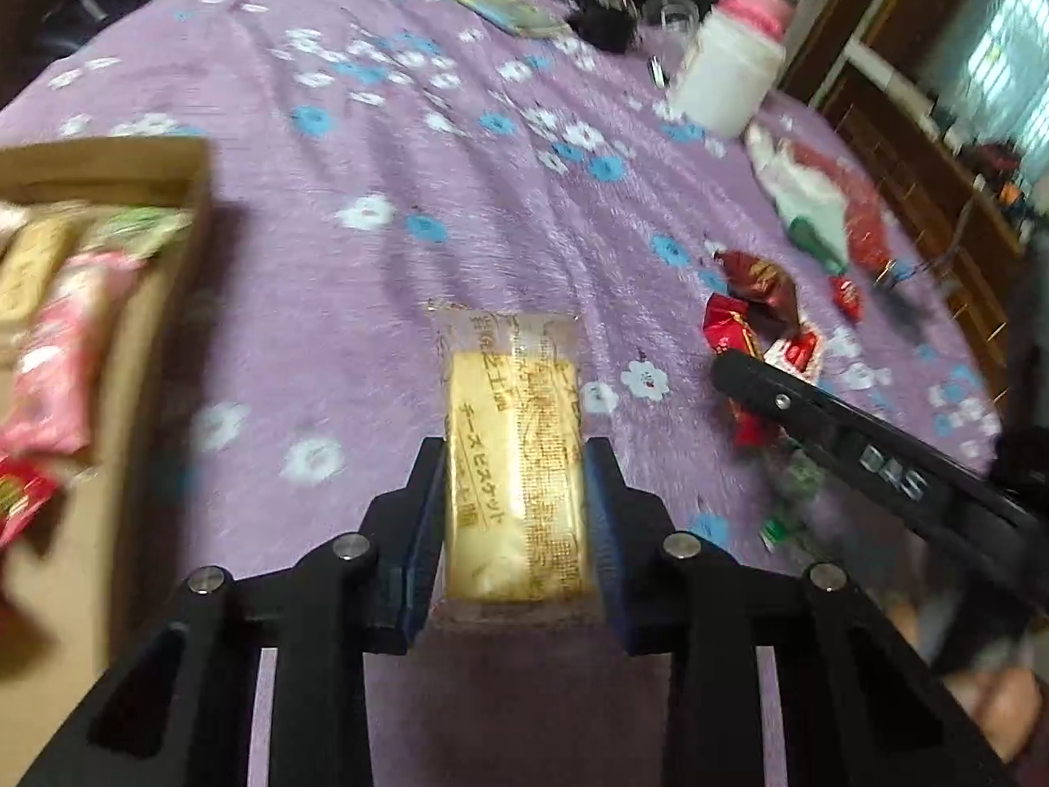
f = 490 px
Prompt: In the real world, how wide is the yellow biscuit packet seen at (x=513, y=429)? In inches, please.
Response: Approximately 1.3 in

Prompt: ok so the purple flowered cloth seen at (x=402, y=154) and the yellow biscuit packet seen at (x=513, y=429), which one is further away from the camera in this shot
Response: The purple flowered cloth

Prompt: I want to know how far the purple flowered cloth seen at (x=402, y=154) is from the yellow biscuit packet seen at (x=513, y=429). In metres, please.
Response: Approximately 0.197 m

